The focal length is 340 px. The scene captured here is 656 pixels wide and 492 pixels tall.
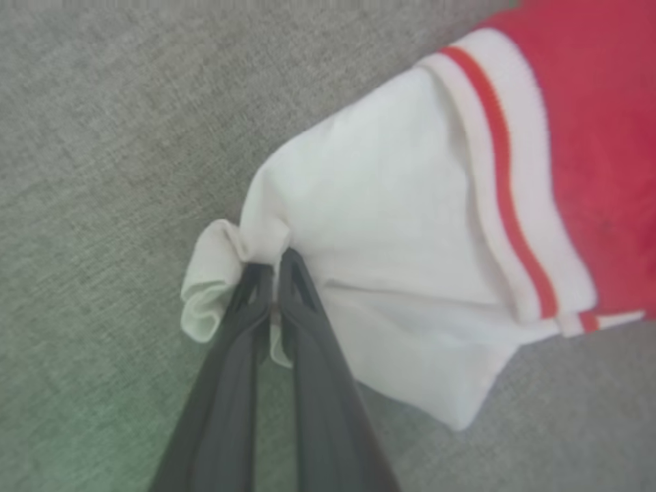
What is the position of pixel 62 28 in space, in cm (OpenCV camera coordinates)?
(-6.8, -5.6, 7.5)

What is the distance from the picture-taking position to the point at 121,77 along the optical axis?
0.256 feet

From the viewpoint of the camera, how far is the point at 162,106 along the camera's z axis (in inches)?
3.16

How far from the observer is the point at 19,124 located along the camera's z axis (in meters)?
0.073

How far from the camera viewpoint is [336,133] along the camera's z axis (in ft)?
0.296

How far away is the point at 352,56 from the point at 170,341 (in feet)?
0.295

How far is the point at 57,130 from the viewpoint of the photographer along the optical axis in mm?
75

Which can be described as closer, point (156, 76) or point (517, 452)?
point (156, 76)

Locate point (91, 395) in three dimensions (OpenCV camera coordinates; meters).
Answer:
(-0.061, 0.039, 0.079)

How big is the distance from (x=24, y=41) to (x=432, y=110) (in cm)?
11.0

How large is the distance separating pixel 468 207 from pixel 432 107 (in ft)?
0.096

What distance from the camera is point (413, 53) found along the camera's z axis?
0.094 meters

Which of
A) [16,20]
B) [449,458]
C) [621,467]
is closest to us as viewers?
[16,20]

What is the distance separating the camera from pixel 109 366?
8.0cm

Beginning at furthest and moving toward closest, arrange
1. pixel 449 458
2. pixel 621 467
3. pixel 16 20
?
pixel 621 467 → pixel 449 458 → pixel 16 20

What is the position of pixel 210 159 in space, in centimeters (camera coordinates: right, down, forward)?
(-3.1, -2.2, 8.3)

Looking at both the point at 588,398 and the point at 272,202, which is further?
the point at 588,398

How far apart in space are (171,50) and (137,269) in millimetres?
58

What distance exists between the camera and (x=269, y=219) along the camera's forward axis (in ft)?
0.293

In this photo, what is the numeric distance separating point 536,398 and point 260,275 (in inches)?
3.72

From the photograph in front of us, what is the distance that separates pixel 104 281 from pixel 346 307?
6.5 cm

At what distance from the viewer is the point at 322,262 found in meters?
0.094

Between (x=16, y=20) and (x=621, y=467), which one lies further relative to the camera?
(x=621, y=467)
